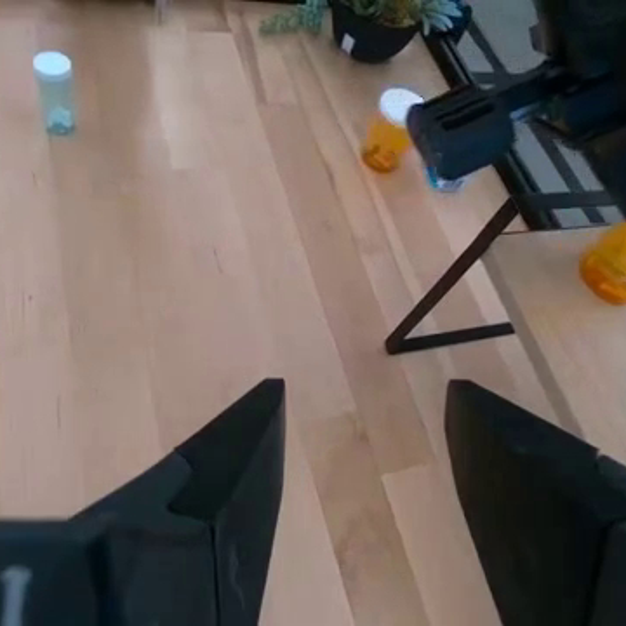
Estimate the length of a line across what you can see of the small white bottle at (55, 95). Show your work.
Physical size ≈ 6.7 cm
Edge pixels: (50, 50), (61, 135)
Size in the image = √((61 − 50)² + (135 − 50)²) = 86 px
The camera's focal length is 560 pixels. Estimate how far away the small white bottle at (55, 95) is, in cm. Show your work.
Distance = focal length × physical size / size in the image = 560 × 6.7 / 86 = 43.6 cm
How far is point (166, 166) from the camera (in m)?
0.481
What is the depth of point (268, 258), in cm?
45.9
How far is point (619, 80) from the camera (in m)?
0.223
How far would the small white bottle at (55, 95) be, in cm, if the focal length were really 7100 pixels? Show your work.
Distance = focal length × physical size / size in the image = 7100 × 6.7 / 86 = 553.1 cm
